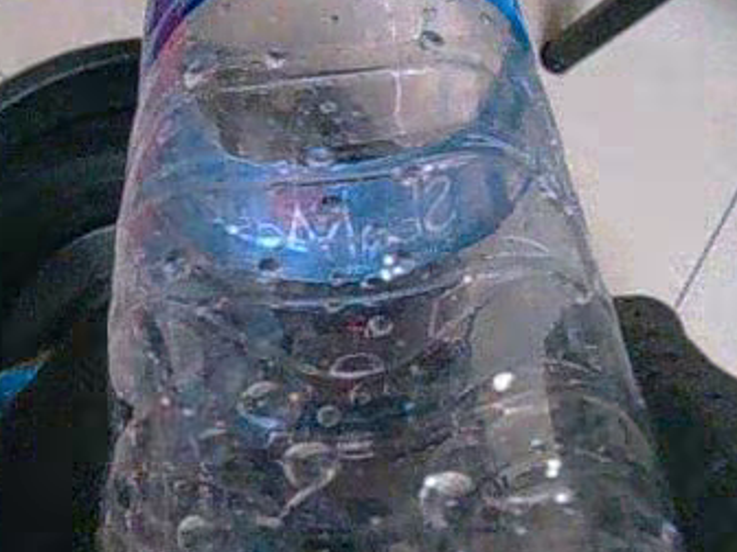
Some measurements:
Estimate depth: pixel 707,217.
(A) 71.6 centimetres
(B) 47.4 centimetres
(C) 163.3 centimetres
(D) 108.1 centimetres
A
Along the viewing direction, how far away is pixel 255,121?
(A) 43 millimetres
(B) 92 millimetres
B
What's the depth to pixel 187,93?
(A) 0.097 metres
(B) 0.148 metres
A
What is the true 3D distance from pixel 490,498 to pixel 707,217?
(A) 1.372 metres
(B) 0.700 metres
B
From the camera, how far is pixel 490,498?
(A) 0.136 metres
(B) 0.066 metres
B
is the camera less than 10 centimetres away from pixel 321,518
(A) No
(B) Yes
B
